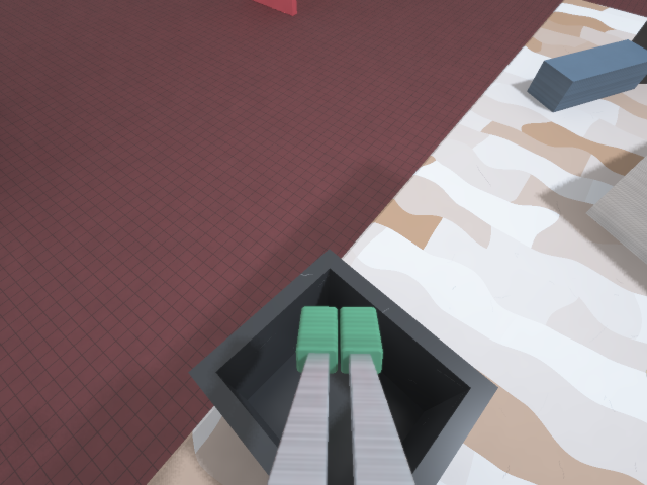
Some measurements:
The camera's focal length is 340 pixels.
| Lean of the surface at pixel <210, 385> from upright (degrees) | 90 |
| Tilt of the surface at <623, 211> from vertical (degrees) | 0 |
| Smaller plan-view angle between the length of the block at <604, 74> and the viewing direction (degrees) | 67 |
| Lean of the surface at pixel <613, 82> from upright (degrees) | 0 |
